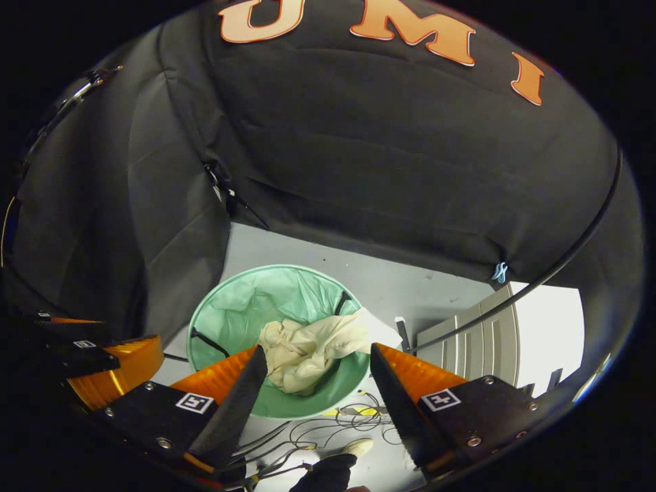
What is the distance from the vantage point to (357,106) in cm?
51.5

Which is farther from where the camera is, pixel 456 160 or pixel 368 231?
pixel 368 231

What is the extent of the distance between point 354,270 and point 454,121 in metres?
0.82

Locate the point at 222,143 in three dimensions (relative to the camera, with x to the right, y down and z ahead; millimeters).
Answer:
(-379, -432, 648)

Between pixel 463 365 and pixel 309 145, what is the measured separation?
925 millimetres

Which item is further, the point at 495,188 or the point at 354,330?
the point at 495,188

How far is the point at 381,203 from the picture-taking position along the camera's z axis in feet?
2.60

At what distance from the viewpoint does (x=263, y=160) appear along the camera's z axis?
0.72 m

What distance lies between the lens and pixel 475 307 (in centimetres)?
52.3

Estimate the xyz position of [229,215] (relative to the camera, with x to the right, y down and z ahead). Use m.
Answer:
(-0.443, -0.158, 0.905)

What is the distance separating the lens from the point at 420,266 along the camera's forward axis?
1044 mm

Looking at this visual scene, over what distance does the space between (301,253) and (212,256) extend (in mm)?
417

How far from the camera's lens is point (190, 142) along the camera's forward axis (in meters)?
0.58

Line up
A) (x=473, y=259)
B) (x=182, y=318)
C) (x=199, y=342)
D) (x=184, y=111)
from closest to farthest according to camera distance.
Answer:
(x=199, y=342)
(x=184, y=111)
(x=182, y=318)
(x=473, y=259)

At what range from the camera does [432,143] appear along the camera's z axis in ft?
1.83

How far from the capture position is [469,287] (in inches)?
41.74

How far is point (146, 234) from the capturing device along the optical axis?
0.58 m

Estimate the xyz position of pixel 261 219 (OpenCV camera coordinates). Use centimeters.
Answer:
(-28.7, -13.0, 90.7)

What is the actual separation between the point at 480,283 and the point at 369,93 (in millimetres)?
1269

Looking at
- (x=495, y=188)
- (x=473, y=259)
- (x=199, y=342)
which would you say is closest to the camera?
(x=199, y=342)

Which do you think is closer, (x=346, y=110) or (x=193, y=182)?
(x=346, y=110)

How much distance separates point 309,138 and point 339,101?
177 mm

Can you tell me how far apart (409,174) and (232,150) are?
2.082 feet
